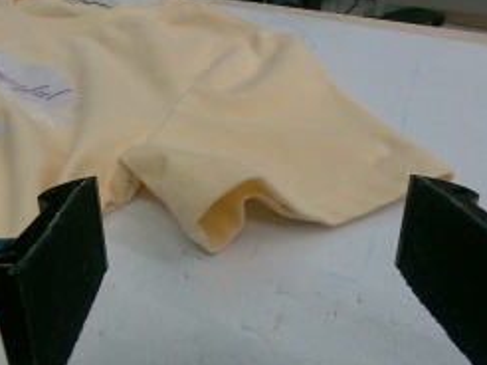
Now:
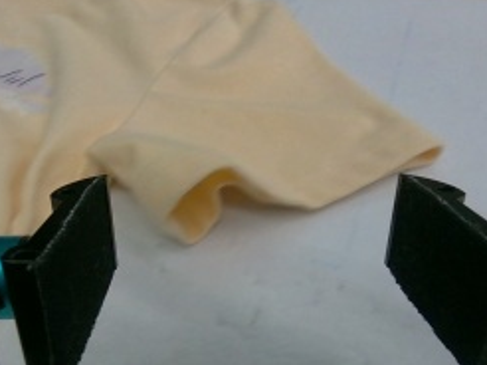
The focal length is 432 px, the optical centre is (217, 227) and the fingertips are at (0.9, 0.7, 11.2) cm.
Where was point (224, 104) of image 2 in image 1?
[245, 126]
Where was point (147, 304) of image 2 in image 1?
[172, 307]
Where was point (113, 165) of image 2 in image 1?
[144, 173]
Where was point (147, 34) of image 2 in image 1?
[171, 59]
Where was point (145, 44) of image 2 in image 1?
[169, 68]
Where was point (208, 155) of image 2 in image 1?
[237, 167]
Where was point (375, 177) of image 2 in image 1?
[391, 199]
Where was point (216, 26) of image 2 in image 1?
[236, 55]
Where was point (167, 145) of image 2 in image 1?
[198, 156]
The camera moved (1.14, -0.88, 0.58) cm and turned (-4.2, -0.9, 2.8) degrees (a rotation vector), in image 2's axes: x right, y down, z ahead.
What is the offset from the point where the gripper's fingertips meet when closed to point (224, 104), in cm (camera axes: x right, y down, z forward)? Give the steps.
In image 1: (245, 126)
Lens distortion: small
With the camera's turn undone = (245, 126) rotated by (4.2, 0.9, -2.8) degrees = (247, 90)
Parallax in x = 247 - 224 = 23 px
Pixels from centre = 247 - 217 = 30 px
Depth = (focal length * move right - pixels from centre * move ahead) / parallax = (432 * 1.14 - 30 * 0.58) / 23 = (492.48 - 17.4) / 23 = 475.08 / 23 = 20.7 cm
Right of the camera = (x - centre x) * depth / focal length = (224 - 217) * 20.7 / 432 = 0.3 cm
Down from the camera = (y - centre y) * depth / focal length = (104 - 227) * 20.7 / 432 = -5.9 cm
Offset = (right, down, depth) - fingertips = (0.3, -5.9, 20.7) - (0.9, 0.7, 11.2) = (-0.6, -6.6, 9.5) cm
Between the fingers? no
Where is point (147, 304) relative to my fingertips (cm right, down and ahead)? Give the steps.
In image 1: (172, 307)
Lens distortion: small
With the camera's turn undone = (172, 307) rotated by (4.2, 0.9, -2.8) degrees = (182, 276)
Parallax in x = 182 - 147 = 35 px
Pixels from centre = 182 - 217 = -35 px
Depth = (focal length * move right - pixels from centre * move ahead) / parallax = (432 * 1.14 - (-35) * 0.58) / 35 = (492.48 - (-20.3)) / 35 = 512.78 / 35 = 14.7 cm
Right of the camera = (x - centre x) * depth / focal length = (147 - 217) * 14.7 / 432 = -2.4 cm
Down from the camera = (y - centre y) * depth / focal length = (304 - 227) * 14.7 / 432 = 2.6 cm
Offset = (right, down, depth) - fingertips = (-2.4, 2.6, 14.7) - (0.9, 0.7, 11.2) = (-3.3, 1.9, 3.5) cm
Between the fingers? no
